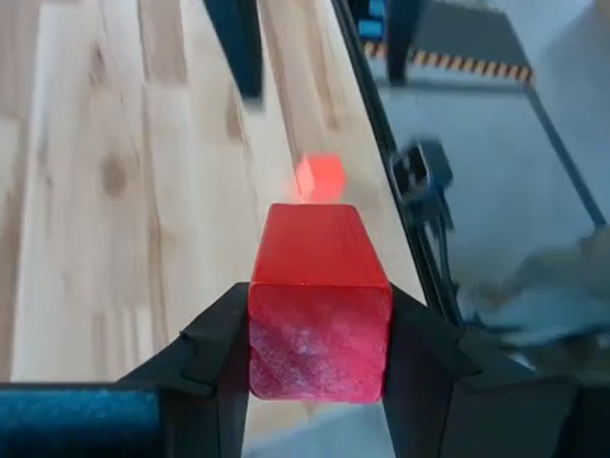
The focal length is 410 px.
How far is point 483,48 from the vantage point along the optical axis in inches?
81.23

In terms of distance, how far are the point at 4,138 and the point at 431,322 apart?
0.360m

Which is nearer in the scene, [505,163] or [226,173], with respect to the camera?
[226,173]

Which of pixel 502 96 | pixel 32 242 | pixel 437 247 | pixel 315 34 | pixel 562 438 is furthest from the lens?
pixel 502 96

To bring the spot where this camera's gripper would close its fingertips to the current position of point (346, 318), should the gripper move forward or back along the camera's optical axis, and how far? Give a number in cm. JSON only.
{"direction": "back", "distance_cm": 2.2}

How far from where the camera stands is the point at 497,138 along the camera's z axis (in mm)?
1829

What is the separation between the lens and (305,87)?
1.411 ft

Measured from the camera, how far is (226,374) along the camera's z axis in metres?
0.069

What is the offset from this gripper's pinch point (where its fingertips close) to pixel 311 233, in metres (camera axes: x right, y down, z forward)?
(0.000, -0.019, 0.007)

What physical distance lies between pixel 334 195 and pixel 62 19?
0.308m

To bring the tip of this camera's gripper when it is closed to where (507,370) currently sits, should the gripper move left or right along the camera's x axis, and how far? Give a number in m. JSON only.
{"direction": "right", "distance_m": 0.030}

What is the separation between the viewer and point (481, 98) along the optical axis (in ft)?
6.262

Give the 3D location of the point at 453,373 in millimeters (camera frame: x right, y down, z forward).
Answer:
(22, 22, 64)

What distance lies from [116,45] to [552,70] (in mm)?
2363

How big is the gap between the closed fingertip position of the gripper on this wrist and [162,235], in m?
0.237

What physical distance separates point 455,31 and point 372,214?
2.029m

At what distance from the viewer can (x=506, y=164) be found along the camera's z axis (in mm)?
1772

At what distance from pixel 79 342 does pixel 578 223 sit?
1.949m

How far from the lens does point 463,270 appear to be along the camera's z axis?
1.474 metres

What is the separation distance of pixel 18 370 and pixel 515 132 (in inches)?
80.33

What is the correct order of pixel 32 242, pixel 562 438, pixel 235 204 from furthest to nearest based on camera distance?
pixel 235 204
pixel 32 242
pixel 562 438

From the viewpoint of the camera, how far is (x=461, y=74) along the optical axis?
6.365 feet

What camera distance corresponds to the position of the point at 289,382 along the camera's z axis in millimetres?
91

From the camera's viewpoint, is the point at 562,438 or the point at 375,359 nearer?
the point at 562,438

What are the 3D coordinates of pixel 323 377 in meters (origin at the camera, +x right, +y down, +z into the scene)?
(0.004, 0.032, 0.090)

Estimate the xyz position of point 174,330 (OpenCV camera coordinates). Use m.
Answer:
(-0.095, 0.073, 0.292)
